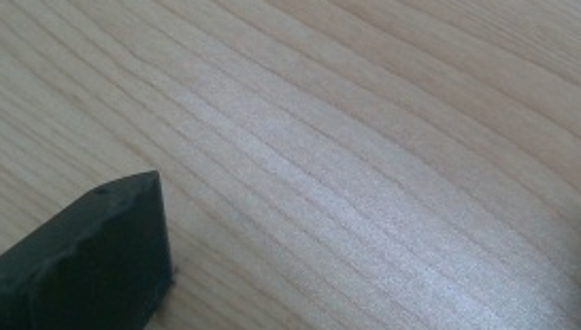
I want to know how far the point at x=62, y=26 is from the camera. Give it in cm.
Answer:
13.5cm
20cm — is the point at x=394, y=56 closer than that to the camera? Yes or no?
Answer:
Yes
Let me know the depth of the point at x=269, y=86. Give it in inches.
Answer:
4.7in
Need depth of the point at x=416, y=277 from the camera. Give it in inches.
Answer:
3.7in
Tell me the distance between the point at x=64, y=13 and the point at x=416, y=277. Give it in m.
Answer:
0.118m
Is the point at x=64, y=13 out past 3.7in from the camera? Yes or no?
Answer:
Yes
